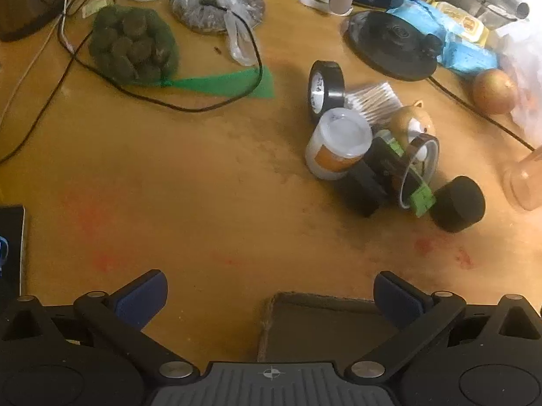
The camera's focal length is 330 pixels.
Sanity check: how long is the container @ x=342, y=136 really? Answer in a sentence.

It measures roughly 78 millimeters.

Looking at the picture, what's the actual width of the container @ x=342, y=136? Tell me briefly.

Something like 50 millimeters.

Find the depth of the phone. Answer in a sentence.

Its depth is about 259 millimeters.

